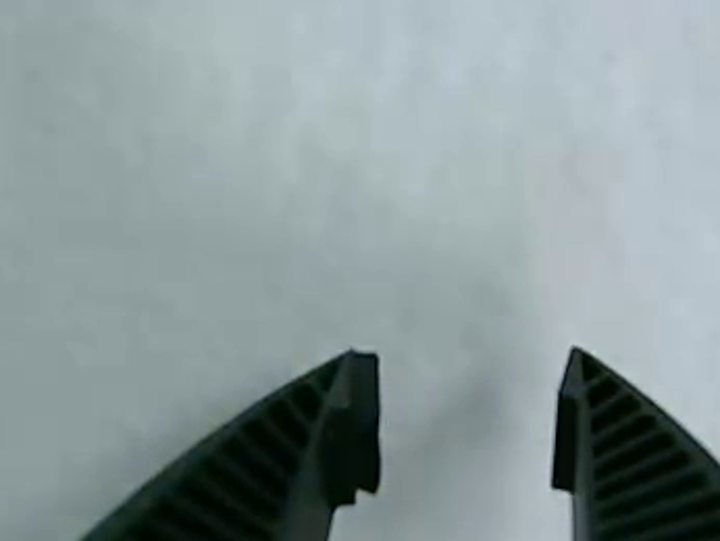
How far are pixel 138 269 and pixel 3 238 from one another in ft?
0.08

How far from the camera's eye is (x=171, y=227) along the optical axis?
0.15 m

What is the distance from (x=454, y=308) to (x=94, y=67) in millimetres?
70

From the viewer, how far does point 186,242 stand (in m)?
0.15

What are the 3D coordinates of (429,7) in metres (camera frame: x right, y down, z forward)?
(0.011, -0.041, 0.146)

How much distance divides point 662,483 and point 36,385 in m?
0.10

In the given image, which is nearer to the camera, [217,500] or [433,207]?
[217,500]

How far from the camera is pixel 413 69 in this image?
14.6 cm

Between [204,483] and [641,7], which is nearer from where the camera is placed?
[204,483]

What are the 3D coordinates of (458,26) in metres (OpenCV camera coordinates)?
(0.015, -0.038, 0.145)

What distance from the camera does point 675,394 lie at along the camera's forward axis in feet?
0.45

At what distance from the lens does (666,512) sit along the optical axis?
9.6cm

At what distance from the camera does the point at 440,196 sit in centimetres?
14.6

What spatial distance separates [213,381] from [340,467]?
0.04 m

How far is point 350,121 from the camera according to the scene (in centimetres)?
14.8

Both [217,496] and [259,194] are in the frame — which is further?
[259,194]

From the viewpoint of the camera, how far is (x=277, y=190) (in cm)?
15.1

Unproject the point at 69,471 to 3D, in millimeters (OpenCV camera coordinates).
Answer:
(-47, 32, 157)

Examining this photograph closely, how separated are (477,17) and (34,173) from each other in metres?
0.08

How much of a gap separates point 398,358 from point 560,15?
5.9 cm

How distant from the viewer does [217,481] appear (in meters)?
0.11
